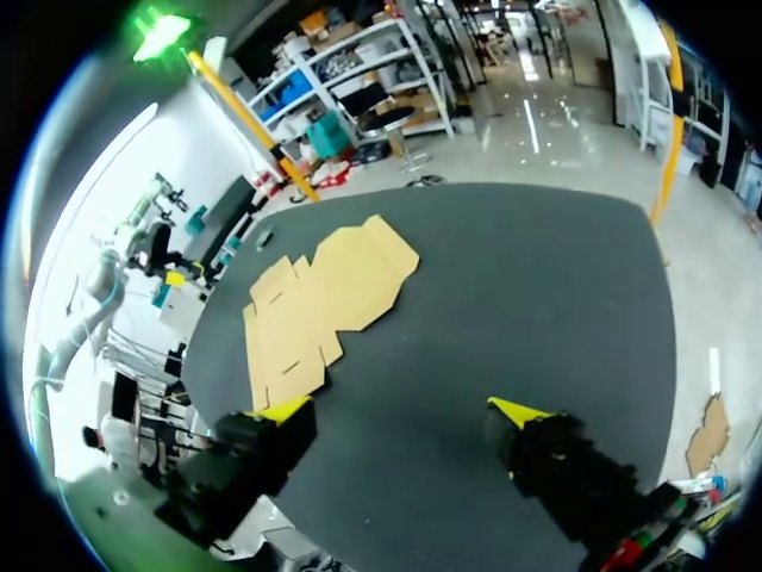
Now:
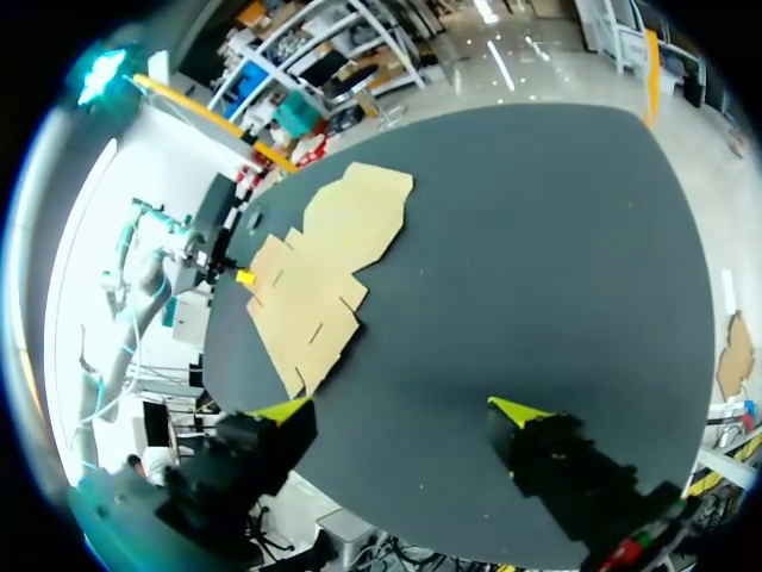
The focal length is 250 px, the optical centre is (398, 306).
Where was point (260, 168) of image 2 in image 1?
[280, 178]
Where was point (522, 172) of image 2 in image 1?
[517, 258]
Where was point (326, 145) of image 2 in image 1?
[348, 174]
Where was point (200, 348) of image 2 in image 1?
[185, 338]
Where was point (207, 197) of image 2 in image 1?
[225, 195]
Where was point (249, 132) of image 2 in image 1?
[279, 147]
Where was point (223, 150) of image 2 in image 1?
[250, 152]
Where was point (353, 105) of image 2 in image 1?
[382, 140]
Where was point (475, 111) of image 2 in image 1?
[491, 185]
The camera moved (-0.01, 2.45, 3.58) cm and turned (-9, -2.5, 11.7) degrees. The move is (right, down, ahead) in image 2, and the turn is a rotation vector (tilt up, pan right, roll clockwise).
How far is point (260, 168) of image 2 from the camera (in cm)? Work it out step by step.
Match in image 1: (280, 178)
Lens distortion: too large to triangulate
Estimated depth ≈ 270.9 cm
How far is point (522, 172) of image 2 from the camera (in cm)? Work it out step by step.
Match in image 1: (517, 258)
Lens distortion: too large to triangulate
Estimated depth ≈ 27.0 cm
